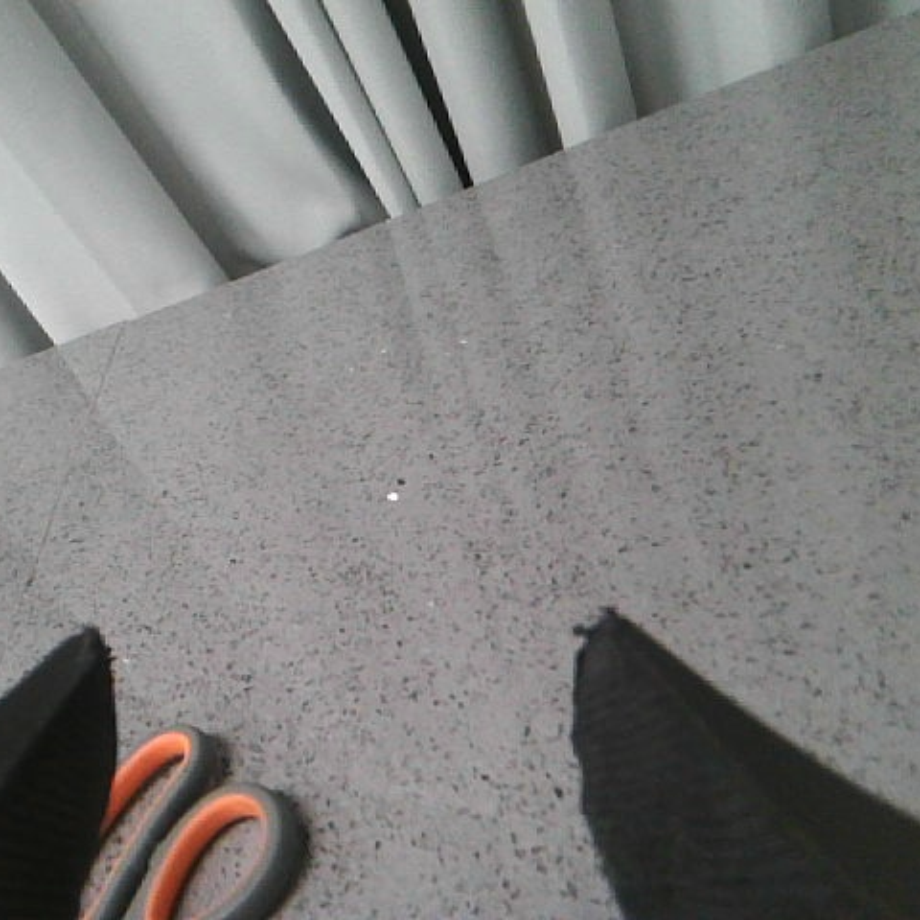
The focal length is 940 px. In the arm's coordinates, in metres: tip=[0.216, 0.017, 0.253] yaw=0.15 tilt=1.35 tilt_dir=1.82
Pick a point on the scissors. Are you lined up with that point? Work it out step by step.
Scissors: pixel (194, 809)
Where the gripper would land if lowered straight down: below the image
Error right in the image: about -0.110 m
Error up in the image: about 0.090 m
Image right, in the arm's axes = (cos(yaw), sin(yaw)) = (cos(0.15), sin(0.15)) = (0.989, 0.149)
Image up, in the arm's axes = (-sin(yaw), cos(yaw)) = (-0.149, 0.989)
Move = error right * image right + error up * image up = -0.110 * (0.989, 0.149) + 0.090 * (-0.149, 0.989) = (-0.122, 0.073) m
New position = tip + move = (0.216, 0.017) + (-0.122, 0.073) = (0.094, 0.090) m
Length of the move = sqrt((-0.122)^2 + 0.073^2) = 0.142 m
Lined up (within 0.02 m)? 0.142 >= 0.02, so no
